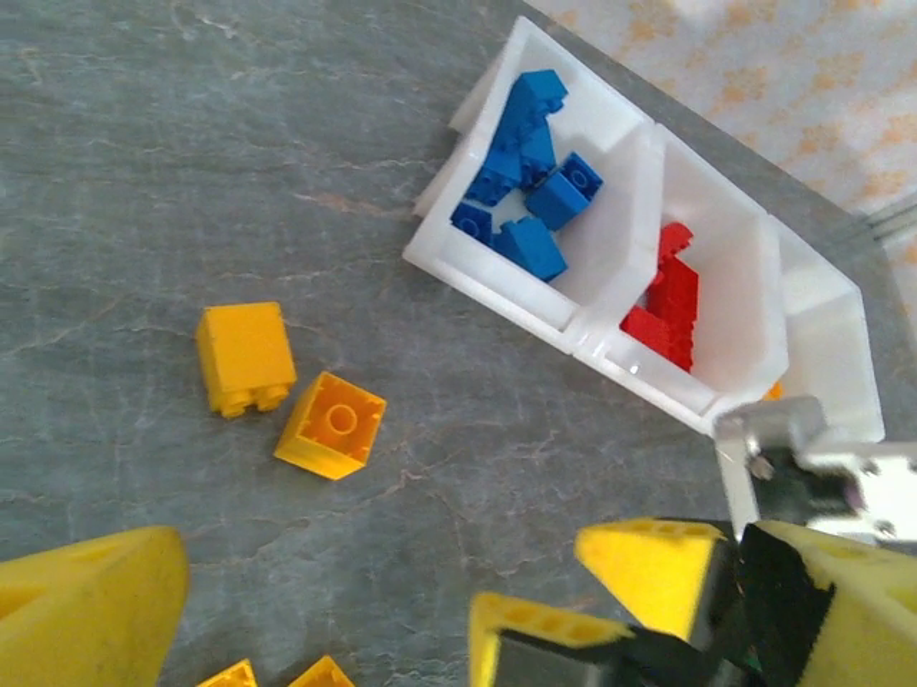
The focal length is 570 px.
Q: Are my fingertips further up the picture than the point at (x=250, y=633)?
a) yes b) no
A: a
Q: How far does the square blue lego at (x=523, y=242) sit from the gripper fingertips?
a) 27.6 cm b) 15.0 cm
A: a
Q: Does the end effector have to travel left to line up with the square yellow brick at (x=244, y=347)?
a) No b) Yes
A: b
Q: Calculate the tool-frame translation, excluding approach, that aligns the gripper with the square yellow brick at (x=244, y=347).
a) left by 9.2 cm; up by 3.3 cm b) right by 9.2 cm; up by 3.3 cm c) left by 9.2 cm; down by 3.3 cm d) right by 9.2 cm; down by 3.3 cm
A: c
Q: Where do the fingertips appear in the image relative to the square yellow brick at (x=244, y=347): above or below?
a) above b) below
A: b
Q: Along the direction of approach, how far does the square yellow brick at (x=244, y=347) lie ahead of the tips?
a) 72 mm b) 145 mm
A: b
